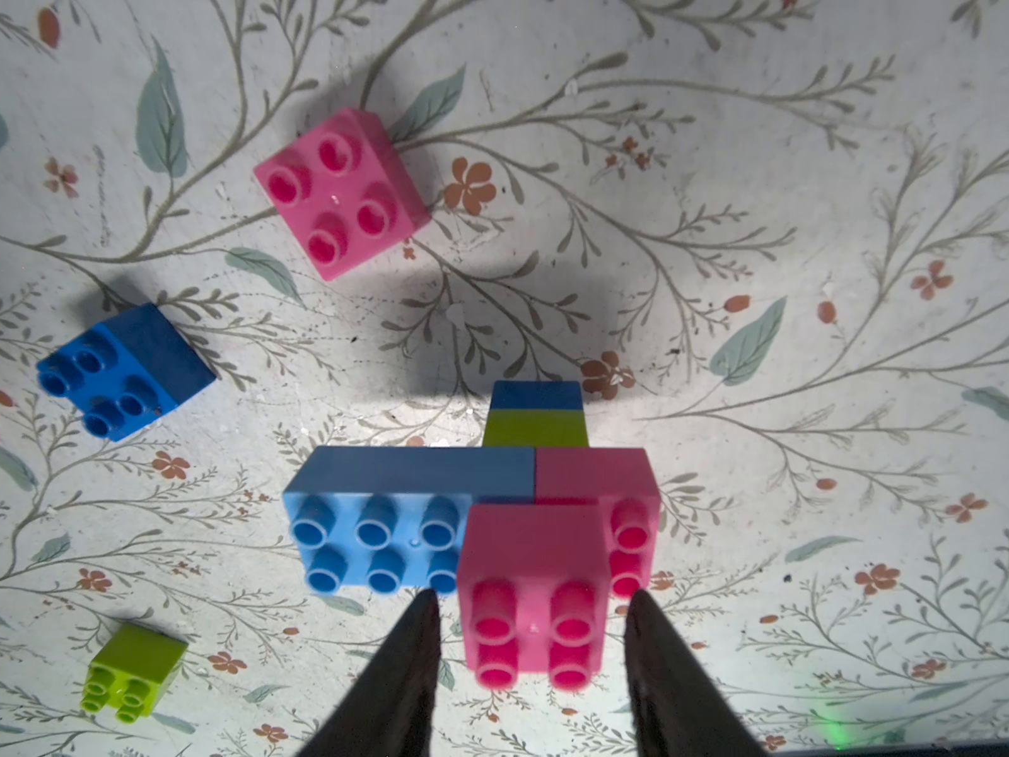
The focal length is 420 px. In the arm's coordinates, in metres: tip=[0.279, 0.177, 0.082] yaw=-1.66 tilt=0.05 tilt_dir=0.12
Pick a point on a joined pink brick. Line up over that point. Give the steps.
Joined pink brick: at (600, 477)
Where the gripper would land: (541, 612)
Error right in the image ≈ 0.015 m
Error up in the image ≈ 0.016 m
Image right, in the arm's axes = (cos(yaw), sin(yaw)) = (cos(-1.66), sin(-1.66)) = (-0.089, -0.996)
Image up, in the arm's axes = (-sin(yaw), cos(yaw)) = (0.996, -0.089)
Move = error right × image right + error up × image up = 0.015 × (-0.089, -0.996) + 0.016 × (0.996, -0.089) = (0.015, -0.016) m
New position = tip + move = (0.279, 0.177) + (0.015, -0.016) = (0.294, 0.161) m
Distance to move = √(0.015² + (-0.016)²) = 0.022 m
Lined up already (within 0.02 m)? 0.022 ≥ 0.02, so no
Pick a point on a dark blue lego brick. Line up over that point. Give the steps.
Dark blue lego brick: at (129, 369)
Where the gripper would land: (541, 612)
Error right in the image ≈ -0.133 m
Error up in the image ≈ 0.029 m
Image right, in the arm's axes = (cos(yaw), sin(yaw)) = (cos(-1.66), sin(-1.66)) = (-0.089, -0.996)
Image up, in the arm's axes = (-sin(yaw), cos(yaw)) = (0.996, -0.089)
Move = error right × image right + error up × image up = -0.133 × (-0.089, -0.996) + 0.029 × (0.996, -0.089) = (0.041, 0.130) m
New position = tip + move = (0.279, 0.177) + (0.041, 0.130) = (0.320, 0.307) m
Distance to move = √(0.041² + 0.130²) = 0.136 m
Lined up already (within 0.02 m)? 0.136 ≥ 0.02, so no
